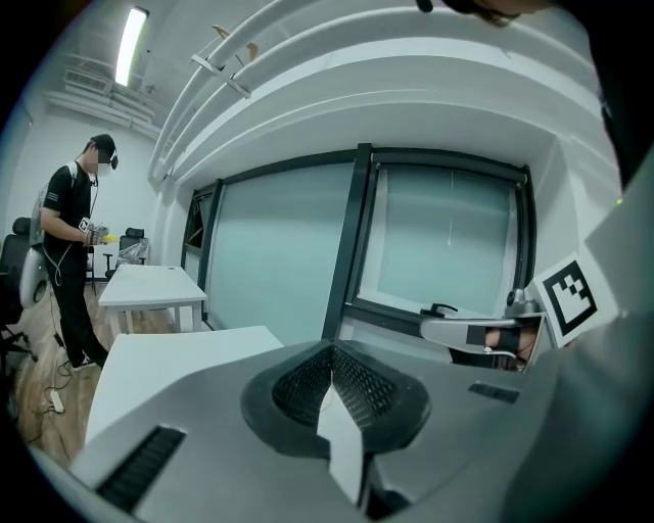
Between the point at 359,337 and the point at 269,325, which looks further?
the point at 269,325

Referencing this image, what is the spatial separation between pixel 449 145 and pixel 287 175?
1.048m

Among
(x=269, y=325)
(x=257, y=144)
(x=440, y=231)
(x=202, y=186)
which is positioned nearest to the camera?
(x=440, y=231)

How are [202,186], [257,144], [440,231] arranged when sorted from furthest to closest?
[202,186]
[257,144]
[440,231]

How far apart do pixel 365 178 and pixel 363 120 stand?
0.932ft

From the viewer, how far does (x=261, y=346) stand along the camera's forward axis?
20.79 inches

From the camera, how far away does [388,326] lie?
0.676 metres

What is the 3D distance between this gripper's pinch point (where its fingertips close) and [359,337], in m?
0.789

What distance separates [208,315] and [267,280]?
1.163 m

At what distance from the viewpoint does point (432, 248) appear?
658 millimetres

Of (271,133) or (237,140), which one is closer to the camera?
(271,133)

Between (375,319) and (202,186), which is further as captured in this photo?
(202,186)

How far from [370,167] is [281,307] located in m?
1.026

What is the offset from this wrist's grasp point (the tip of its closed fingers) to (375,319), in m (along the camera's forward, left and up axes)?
(0.590, -0.216, -0.222)

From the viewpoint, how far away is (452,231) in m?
0.617

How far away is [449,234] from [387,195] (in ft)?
1.200

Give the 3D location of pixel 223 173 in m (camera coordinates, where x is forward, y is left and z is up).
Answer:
(1.262, 1.075, 0.909)

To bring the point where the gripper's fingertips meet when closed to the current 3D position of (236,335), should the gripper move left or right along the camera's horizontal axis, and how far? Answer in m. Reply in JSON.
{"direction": "left", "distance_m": 0.392}

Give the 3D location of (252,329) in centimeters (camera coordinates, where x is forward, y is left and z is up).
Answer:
(62.9, 34.6, -30.8)

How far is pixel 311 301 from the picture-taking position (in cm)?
91.5

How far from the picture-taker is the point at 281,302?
1014 millimetres

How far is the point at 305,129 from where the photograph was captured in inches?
26.48

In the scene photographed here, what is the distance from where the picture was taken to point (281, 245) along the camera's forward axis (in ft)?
3.386

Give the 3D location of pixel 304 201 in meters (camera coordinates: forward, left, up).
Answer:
(0.972, 0.164, 0.400)

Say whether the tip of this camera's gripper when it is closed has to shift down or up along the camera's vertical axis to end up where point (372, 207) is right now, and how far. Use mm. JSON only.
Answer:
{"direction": "up", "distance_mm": 331}

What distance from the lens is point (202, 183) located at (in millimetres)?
1525

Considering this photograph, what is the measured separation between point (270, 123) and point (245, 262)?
1.032 meters
